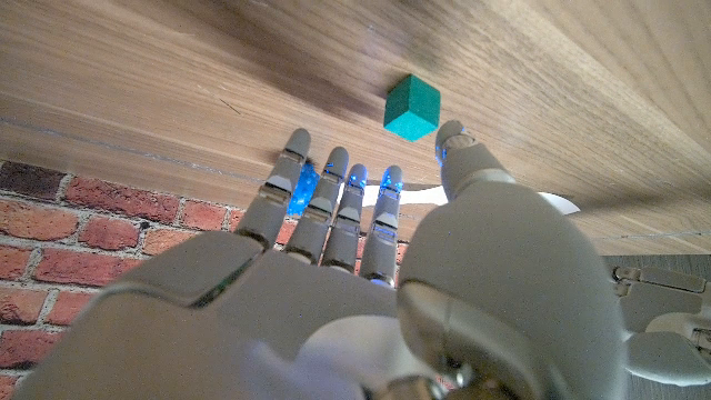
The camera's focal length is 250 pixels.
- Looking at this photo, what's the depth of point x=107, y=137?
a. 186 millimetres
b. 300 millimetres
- b. 300 millimetres
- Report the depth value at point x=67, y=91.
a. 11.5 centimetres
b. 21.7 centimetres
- b. 21.7 centimetres
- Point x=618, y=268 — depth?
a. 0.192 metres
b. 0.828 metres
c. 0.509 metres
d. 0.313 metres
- d. 0.313 metres
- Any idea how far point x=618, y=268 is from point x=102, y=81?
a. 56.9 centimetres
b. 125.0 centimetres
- a. 56.9 centimetres
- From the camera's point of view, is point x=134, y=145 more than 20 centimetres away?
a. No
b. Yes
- b. Yes
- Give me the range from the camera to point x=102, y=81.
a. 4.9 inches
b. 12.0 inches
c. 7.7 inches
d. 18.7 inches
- c. 7.7 inches
